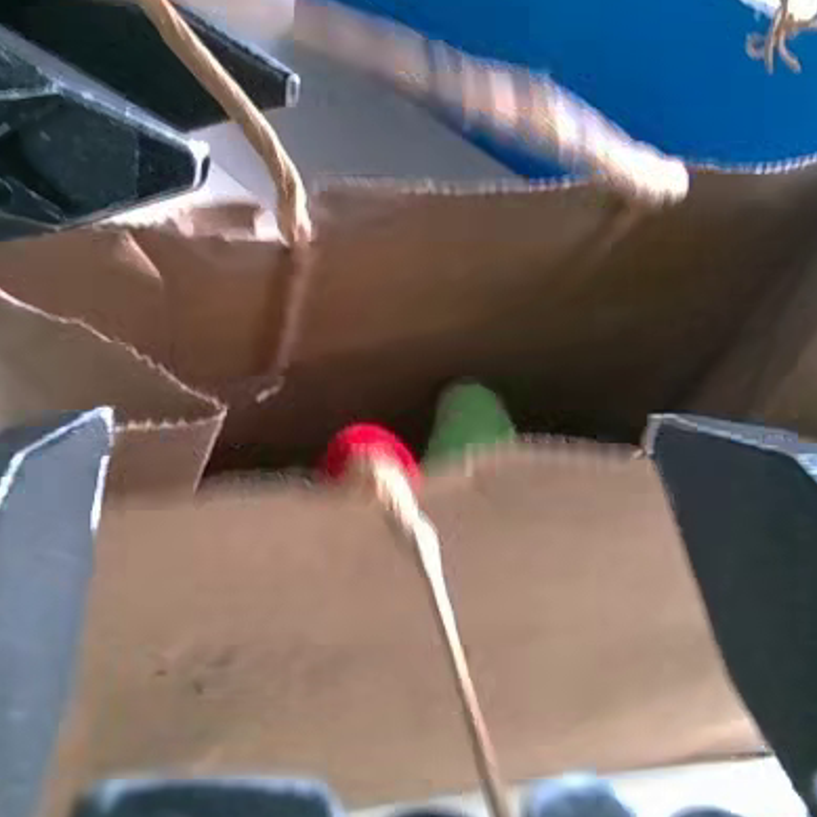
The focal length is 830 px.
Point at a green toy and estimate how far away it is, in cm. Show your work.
Pixel: (469, 421)
Endpoints: (431, 431), (504, 405)
Size in pixels = sqrt((504 - 431)^2 + (431 - 405)^2) = 77 px
Physical size ≈ 2.2 cm
Distance = focal length * physical size / size in pixels = 830 * 2.2 / 77 = 23.7 cm
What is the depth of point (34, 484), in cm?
7.8
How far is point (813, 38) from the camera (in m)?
0.31
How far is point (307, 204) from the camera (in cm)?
17.3
